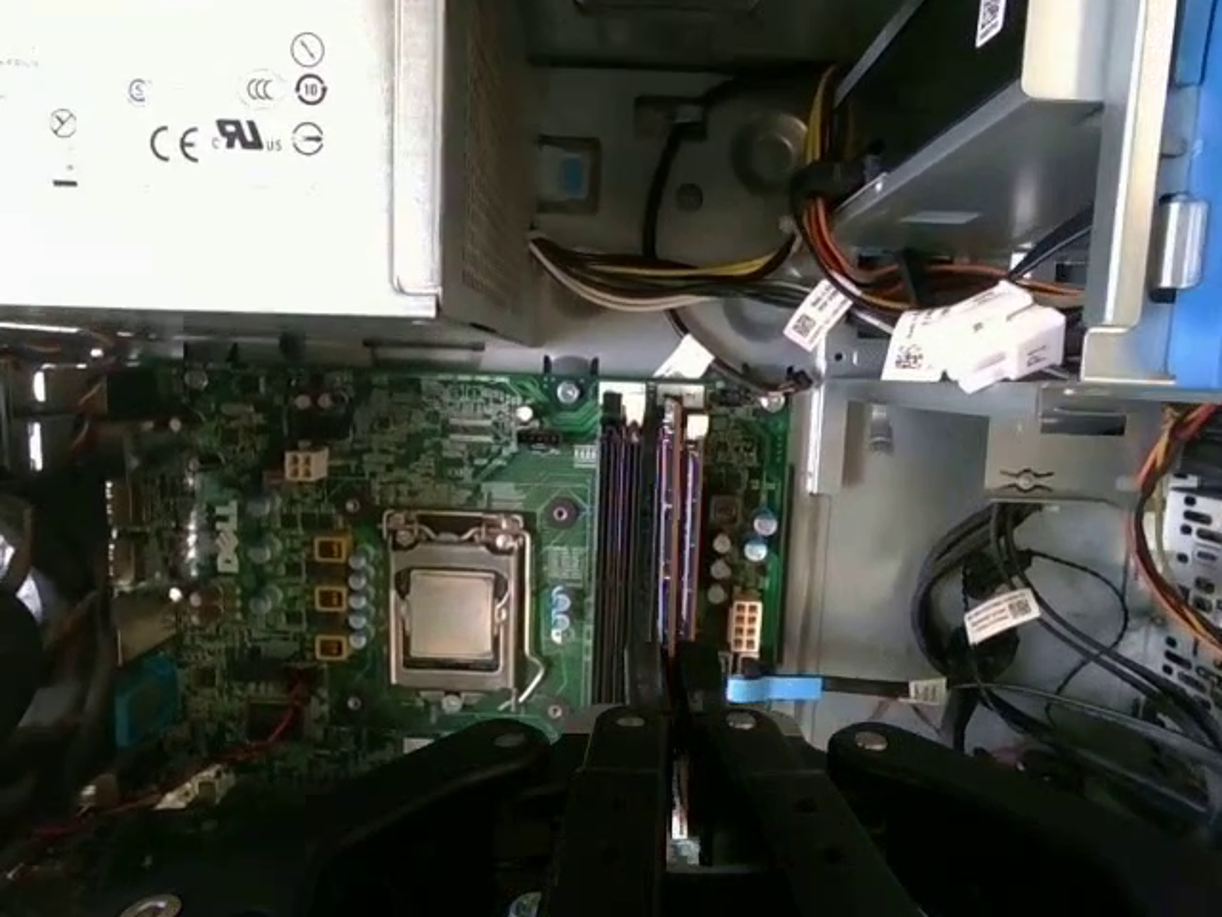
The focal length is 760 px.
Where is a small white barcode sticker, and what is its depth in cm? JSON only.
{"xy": [1007, 610], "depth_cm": 25.0}
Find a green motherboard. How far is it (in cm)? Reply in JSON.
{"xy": [371, 545], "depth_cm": 27.3}
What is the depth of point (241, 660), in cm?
27.9
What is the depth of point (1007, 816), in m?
0.089
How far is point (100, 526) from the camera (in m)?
0.221
